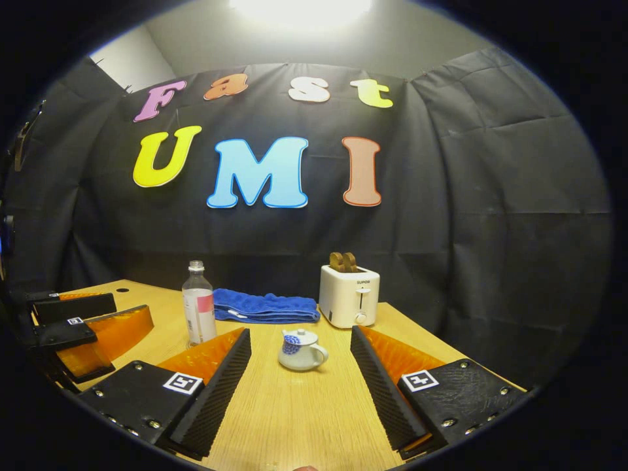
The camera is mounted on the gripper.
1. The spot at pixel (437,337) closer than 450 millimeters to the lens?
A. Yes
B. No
B. No
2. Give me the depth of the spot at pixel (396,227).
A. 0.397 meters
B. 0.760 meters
B. 0.760 meters
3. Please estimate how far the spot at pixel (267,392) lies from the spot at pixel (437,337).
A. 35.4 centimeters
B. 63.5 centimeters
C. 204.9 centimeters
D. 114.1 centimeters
B. 63.5 centimeters
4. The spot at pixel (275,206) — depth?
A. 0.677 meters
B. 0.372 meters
A. 0.677 meters
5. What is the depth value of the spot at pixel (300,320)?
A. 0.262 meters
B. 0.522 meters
B. 0.522 meters
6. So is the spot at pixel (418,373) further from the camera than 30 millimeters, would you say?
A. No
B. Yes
B. Yes
